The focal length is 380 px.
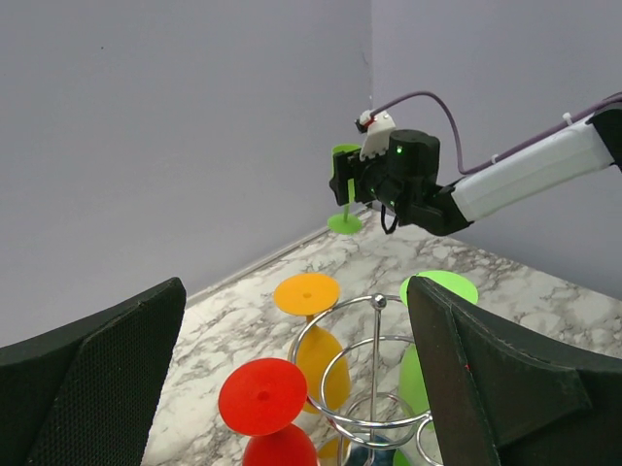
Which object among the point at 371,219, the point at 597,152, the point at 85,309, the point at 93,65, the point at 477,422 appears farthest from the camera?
the point at 371,219

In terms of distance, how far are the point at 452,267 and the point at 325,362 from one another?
50.2 cm

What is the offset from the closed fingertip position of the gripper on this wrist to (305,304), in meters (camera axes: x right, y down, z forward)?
(-0.002, 0.053, 0.265)

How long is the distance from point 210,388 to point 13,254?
1.220 feet

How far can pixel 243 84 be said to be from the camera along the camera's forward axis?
0.76 metres

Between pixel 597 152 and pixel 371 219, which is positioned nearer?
pixel 597 152

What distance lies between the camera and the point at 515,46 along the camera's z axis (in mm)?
720

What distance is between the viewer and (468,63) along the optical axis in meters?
0.80

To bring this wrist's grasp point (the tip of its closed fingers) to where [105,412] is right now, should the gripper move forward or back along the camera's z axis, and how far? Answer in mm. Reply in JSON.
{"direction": "back", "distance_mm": 58}

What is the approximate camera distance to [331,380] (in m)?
0.46

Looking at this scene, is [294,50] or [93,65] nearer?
[93,65]

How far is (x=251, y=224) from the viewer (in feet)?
2.91

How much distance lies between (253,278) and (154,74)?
45.3 centimetres

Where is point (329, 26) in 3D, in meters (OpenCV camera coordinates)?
(0.035, -0.476, 0.850)

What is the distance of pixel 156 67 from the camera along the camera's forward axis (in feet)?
2.08

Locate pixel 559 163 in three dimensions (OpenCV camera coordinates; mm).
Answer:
(268, -82, 413)

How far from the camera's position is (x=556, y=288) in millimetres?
758

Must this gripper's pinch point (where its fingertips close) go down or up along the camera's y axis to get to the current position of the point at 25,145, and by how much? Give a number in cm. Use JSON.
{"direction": "up", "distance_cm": 15.5}

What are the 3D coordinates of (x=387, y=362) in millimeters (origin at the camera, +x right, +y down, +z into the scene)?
(121, 208, 634)

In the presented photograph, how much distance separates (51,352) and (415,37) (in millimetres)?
963

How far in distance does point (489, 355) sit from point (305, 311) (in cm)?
32.7

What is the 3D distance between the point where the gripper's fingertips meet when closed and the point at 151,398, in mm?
62

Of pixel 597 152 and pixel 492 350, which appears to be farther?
pixel 597 152

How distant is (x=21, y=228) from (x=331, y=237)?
2.126ft

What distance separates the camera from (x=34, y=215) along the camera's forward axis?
58.7 centimetres

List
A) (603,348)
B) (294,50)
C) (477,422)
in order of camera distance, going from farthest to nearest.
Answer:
(294,50), (603,348), (477,422)

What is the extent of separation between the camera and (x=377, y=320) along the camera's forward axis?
318 millimetres
